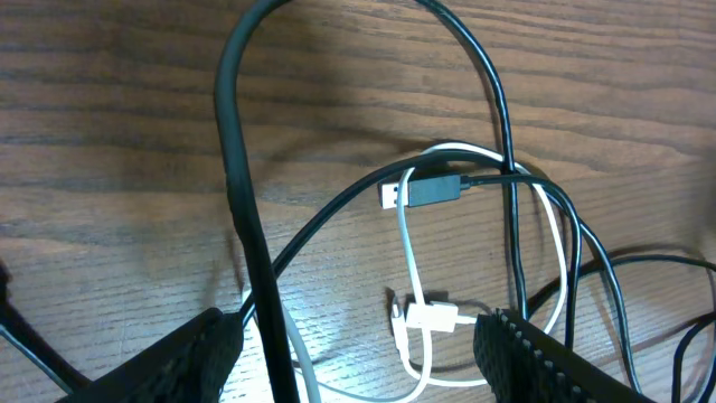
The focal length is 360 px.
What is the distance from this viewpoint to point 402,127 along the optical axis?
174mm

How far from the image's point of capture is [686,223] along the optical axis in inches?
10.36

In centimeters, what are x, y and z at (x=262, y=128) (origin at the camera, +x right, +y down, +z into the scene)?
(-4.1, -3.1, 15.1)

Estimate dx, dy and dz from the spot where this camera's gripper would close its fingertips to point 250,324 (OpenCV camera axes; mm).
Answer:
(-47, 19, 61)

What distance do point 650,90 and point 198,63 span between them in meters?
0.273

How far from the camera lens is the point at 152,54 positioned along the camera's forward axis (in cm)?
13.4

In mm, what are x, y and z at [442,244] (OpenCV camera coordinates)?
(42, 22, 188)

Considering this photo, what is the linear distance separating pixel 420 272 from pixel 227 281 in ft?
0.301

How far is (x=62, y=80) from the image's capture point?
4.93 inches

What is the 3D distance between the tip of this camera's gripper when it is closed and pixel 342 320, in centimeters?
7.9

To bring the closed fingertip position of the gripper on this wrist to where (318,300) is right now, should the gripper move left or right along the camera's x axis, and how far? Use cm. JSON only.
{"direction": "left", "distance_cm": 1.8}

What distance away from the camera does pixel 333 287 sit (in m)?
0.168

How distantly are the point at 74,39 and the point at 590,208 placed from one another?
0.270 meters

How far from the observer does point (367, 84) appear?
0.545 ft

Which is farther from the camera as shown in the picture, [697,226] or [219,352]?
[697,226]

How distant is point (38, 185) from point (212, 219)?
58 millimetres

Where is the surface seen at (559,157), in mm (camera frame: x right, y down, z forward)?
(117, -26, 213)

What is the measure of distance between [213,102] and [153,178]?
37mm

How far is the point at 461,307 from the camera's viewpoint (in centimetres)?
19.6

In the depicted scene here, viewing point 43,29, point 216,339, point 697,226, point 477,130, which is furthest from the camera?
point 697,226

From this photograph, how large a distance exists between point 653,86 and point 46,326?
0.348 metres

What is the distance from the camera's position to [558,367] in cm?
6.5

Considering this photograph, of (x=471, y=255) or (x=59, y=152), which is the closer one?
(x=59, y=152)

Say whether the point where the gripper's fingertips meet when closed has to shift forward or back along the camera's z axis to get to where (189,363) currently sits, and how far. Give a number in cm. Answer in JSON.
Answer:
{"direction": "back", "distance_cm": 2.0}

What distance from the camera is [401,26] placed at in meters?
0.170

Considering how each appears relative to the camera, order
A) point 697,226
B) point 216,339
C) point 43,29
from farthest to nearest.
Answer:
point 697,226 → point 43,29 → point 216,339

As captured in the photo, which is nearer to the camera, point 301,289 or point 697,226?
point 301,289
